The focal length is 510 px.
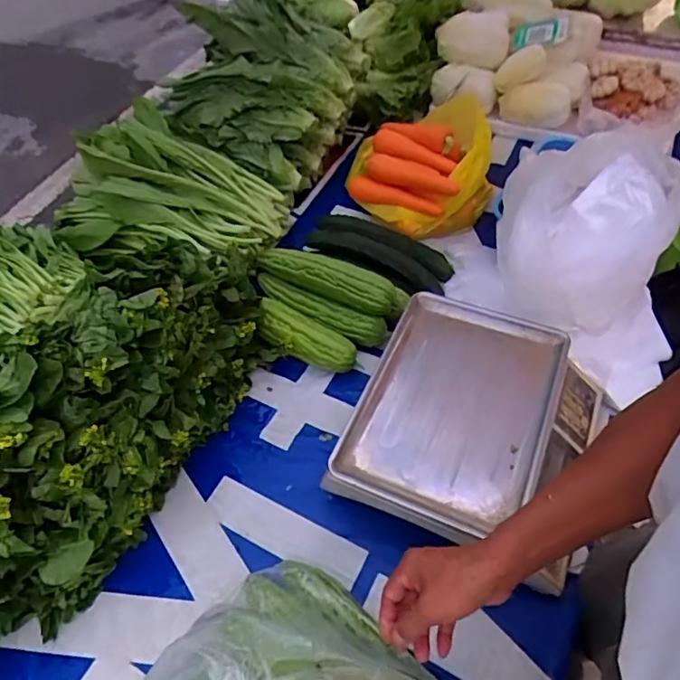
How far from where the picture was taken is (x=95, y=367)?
600 mm

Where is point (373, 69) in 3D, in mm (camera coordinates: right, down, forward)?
(85, -701, 1332)

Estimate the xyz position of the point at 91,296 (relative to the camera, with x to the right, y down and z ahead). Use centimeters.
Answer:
(-31.7, -5.6, 65.6)

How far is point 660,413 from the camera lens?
40.6 cm

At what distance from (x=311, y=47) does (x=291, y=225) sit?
14.30 inches

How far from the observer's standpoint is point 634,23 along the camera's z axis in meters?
1.453

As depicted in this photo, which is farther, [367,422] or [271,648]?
[367,422]

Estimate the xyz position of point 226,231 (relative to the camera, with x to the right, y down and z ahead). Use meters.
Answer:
(-0.216, -0.205, 0.978)

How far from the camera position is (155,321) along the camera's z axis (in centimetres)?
66.1

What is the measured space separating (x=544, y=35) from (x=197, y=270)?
110.3cm

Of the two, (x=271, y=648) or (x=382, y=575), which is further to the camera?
(x=382, y=575)

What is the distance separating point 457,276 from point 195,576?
64.3cm

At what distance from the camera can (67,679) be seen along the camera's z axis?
0.639 metres

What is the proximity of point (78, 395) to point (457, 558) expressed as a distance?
46.5 cm

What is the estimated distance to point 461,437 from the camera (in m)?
0.684

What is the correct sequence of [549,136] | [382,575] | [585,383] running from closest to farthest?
1. [382,575]
2. [585,383]
3. [549,136]

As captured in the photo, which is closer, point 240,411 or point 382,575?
point 382,575

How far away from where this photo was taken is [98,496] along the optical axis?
605mm

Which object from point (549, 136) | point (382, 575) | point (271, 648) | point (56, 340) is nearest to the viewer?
point (271, 648)

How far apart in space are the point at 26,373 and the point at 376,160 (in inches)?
31.73

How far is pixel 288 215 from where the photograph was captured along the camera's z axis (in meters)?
1.147

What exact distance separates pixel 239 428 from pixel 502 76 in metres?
1.037

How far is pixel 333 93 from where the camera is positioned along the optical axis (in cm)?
108.5
